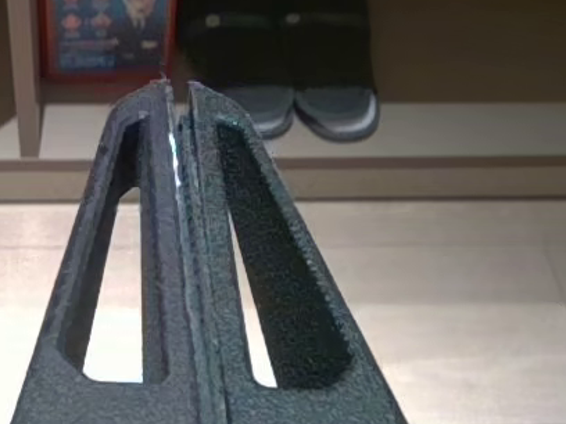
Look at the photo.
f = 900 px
<question>Report the depth value at pixel column 418, row 186. [centimeters]</question>
<answer>roughly 98.2 cm</answer>
<question>How far into the scene is pixel column 415, row 99, counting from the camera in centimeters?</question>
<answer>roughly 99.3 cm</answer>
<question>Estimate how far from the lens pixel column 286, row 99 is. [centimeters]</question>
<answer>roughly 92.2 cm</answer>
<question>How far away from the viewer does pixel column 75, row 164 sit in centimeters?</question>
<answer>roughly 86.9 cm</answer>
<question>What's the as-the-crow-flies distance from pixel column 425, row 81 to pixel column 418, row 186 in centimeters?</question>
<answer>roughly 11.9 cm</answer>
